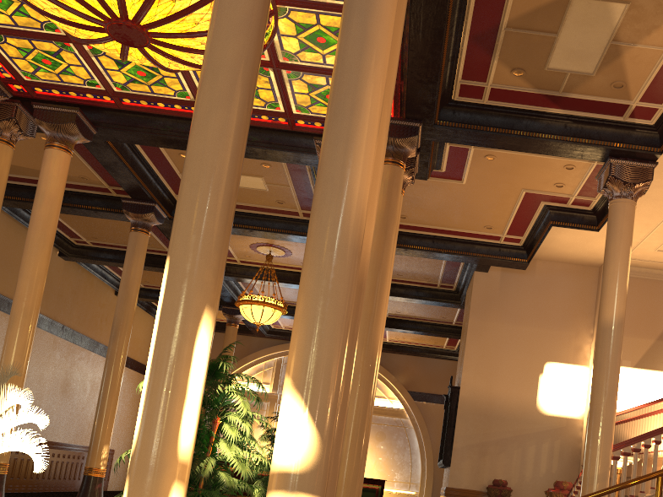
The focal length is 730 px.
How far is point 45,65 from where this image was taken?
10.8 m

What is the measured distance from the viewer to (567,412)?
14.4 m

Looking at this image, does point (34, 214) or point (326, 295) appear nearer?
point (326, 295)

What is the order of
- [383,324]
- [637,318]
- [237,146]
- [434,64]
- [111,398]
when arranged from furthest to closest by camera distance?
[637,318], [111,398], [383,324], [434,64], [237,146]

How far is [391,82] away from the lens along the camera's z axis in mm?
5852

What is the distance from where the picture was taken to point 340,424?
505 cm

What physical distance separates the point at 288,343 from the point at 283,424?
22340 mm

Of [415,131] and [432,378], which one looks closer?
[415,131]

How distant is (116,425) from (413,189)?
50.3 feet

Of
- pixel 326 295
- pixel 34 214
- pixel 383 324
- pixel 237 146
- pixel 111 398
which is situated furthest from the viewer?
pixel 111 398

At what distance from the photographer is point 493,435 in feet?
47.1

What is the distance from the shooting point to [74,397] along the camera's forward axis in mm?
20807

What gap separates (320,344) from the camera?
433 cm

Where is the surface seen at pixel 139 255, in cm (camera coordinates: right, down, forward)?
(-355, 17, 1436)

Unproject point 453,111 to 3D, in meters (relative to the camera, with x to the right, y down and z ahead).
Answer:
(1.56, -1.75, 9.91)

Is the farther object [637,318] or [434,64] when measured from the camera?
[637,318]

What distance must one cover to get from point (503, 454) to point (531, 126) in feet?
23.9

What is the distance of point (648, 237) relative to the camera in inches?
525

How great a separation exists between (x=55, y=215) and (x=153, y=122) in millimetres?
1955

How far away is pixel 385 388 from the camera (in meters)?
25.8

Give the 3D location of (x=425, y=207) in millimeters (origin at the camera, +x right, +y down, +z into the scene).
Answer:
(1663, -732, 13400)

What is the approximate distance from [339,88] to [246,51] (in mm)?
644

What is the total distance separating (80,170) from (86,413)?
385 inches
